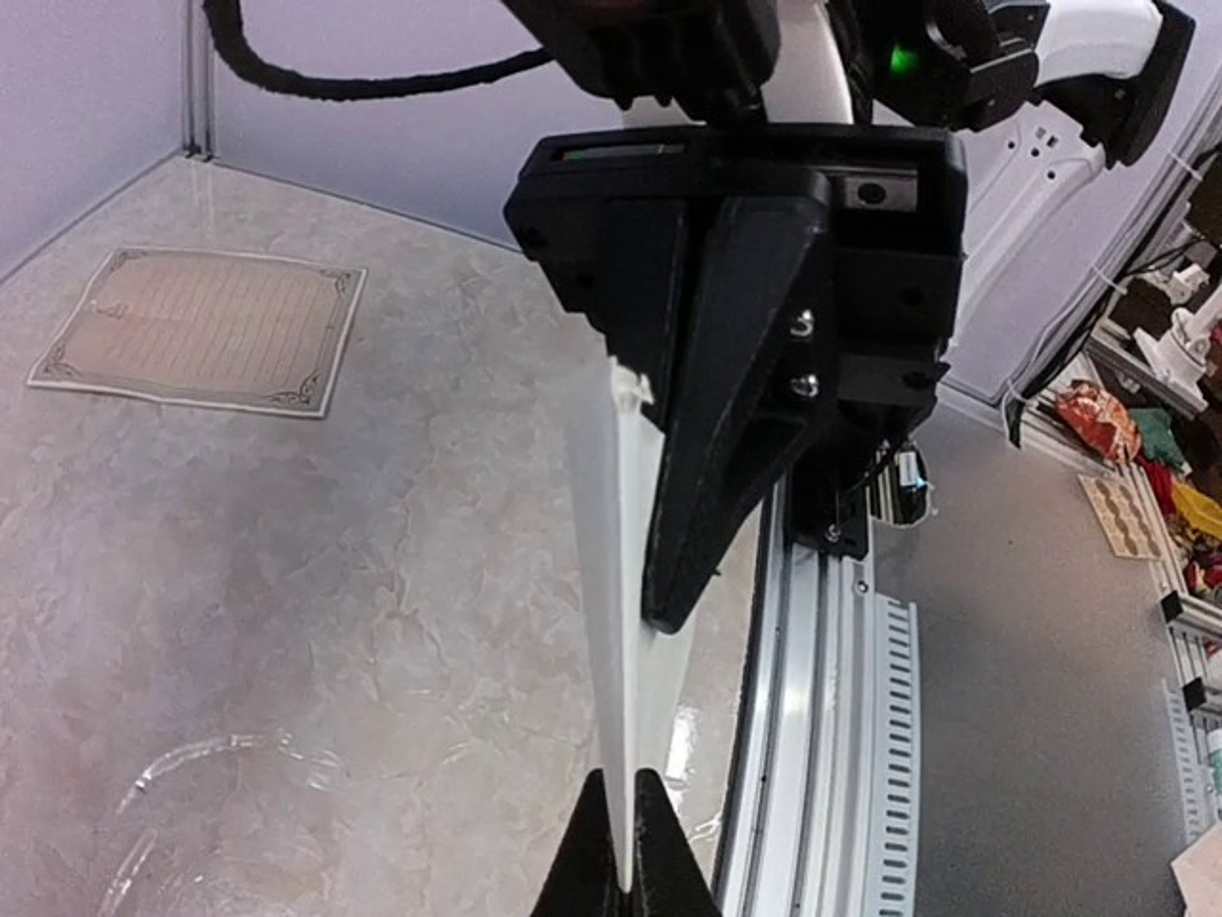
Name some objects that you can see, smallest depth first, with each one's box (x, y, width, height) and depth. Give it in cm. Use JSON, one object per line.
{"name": "beige lined paper", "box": [29, 248, 336, 168], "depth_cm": 46.5}
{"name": "red snack bag", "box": [1054, 380, 88, 84], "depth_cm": 70.4}

